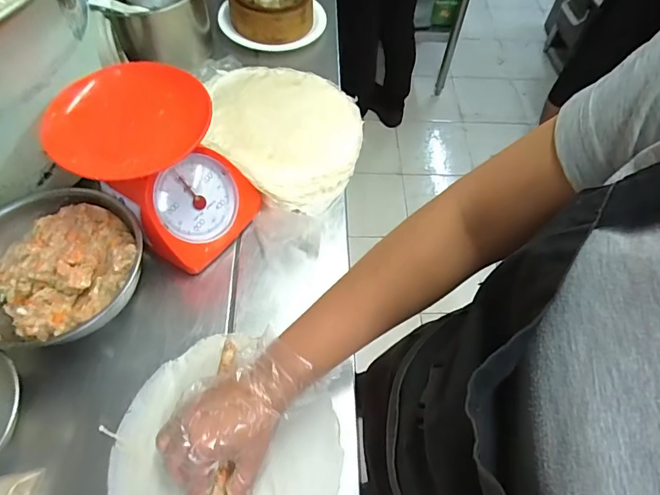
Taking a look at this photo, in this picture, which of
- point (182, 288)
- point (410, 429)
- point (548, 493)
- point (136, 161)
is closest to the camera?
point (548, 493)

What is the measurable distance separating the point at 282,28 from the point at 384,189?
969 millimetres

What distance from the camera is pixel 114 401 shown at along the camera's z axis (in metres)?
0.48

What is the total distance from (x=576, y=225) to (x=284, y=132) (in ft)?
1.56

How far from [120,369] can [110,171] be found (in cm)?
22.1

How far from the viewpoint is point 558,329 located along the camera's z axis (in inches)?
8.02

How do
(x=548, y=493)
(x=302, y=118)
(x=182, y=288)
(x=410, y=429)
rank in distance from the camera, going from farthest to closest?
1. (x=302, y=118)
2. (x=182, y=288)
3. (x=410, y=429)
4. (x=548, y=493)

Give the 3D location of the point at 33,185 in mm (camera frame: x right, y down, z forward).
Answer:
(-347, -73, 526)

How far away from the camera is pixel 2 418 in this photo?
447 mm

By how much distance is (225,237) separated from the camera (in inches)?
22.14

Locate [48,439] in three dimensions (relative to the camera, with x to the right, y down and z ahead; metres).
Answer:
(-0.291, 0.201, 0.451)

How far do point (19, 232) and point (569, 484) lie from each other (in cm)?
59.4

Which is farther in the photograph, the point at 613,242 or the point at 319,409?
the point at 319,409

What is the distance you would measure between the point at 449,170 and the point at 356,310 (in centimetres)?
156.6

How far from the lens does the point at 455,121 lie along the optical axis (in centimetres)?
196.4

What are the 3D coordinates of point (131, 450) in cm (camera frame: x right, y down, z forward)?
(-19.8, 20.4, 43.0)

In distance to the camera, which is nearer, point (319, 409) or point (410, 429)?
point (410, 429)

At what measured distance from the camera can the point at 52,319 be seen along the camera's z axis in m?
0.45

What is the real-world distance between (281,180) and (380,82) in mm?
1621

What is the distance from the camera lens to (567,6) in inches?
72.91

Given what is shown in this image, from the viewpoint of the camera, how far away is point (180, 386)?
470 millimetres

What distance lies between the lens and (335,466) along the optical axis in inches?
17.20

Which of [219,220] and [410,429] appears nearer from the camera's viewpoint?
[410,429]
